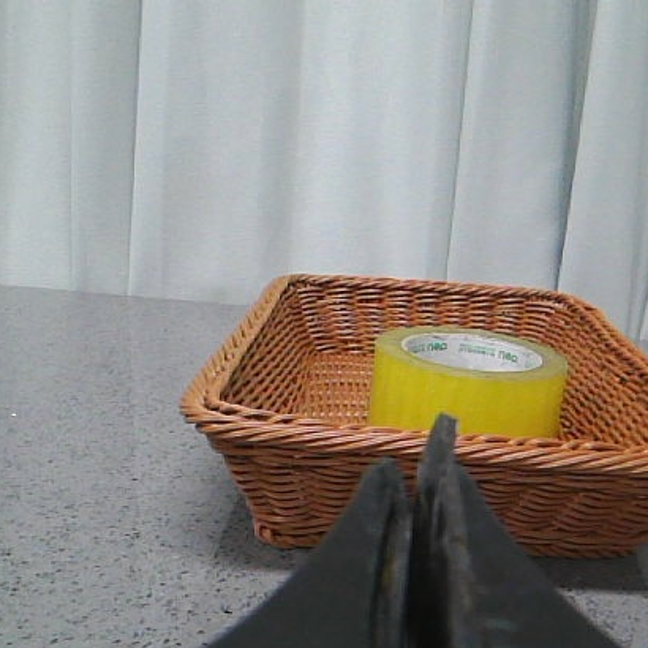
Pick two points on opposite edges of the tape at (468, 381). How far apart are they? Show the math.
Physical span ≈ 10.5 cm
Opposite edges: (373, 374), (564, 388)
Span in the image = √((564 - 373)² + (388 - 374)²) = 192 px
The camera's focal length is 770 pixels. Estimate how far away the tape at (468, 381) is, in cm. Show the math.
Depth = focal length · physical span / span in the image = 770 · 10.5 / 192 = 42.1 cm
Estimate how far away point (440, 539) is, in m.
0.097
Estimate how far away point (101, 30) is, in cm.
71.6
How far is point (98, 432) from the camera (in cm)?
44.9
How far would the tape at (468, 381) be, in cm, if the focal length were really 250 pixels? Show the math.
Depth = focal length · physical span / span in the image = 250 · 10.5 / 192 = 13.7 cm
